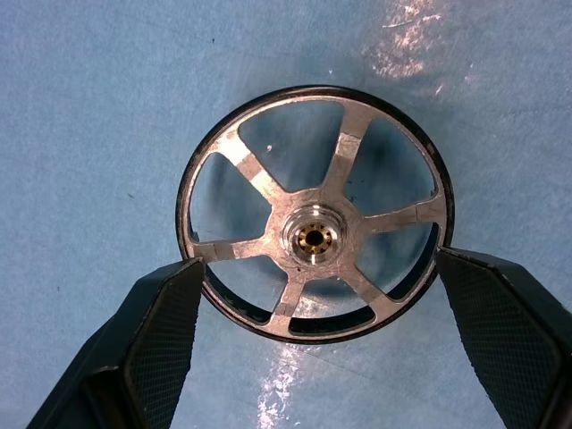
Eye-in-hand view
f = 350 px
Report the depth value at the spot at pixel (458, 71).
~107 mm

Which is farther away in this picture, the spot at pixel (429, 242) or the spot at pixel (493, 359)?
the spot at pixel (429, 242)

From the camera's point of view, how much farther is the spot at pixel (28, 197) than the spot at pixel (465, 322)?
~61 mm

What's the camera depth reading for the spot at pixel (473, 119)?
~110 mm

